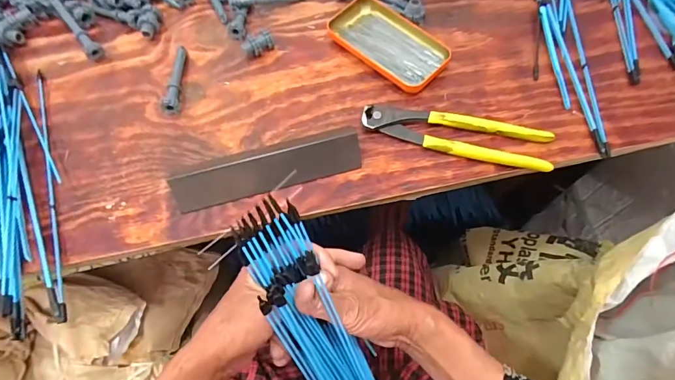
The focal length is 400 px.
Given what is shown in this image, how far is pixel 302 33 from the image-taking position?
521mm

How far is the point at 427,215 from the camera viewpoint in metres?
0.981

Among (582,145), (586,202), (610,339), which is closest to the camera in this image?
(582,145)

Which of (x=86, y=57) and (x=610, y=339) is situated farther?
(x=610, y=339)

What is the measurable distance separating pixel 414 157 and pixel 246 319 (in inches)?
9.33

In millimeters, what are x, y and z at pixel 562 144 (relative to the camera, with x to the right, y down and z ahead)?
(249, -50, 424)

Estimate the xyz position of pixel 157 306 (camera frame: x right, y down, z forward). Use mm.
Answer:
(-318, 207, 726)

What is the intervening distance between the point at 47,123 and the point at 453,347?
0.498 m

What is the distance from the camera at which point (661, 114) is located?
1.428 ft

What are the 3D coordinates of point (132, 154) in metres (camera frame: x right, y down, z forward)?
(-0.224, -0.038, 0.458)

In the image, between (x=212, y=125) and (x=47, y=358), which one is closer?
(x=212, y=125)

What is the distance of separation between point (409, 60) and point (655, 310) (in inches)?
21.09

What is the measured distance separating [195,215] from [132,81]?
0.210 meters

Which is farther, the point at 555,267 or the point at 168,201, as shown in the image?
the point at 555,267

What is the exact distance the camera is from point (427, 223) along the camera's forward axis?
0.985 metres

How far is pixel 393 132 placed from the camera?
0.439m

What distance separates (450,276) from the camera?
805mm

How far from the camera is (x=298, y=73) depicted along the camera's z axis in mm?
490

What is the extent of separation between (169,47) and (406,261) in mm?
440

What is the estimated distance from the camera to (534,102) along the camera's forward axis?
0.451m

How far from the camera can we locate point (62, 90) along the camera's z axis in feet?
1.658

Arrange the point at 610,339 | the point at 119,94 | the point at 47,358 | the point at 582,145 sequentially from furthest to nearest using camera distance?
1. the point at 47,358
2. the point at 610,339
3. the point at 119,94
4. the point at 582,145
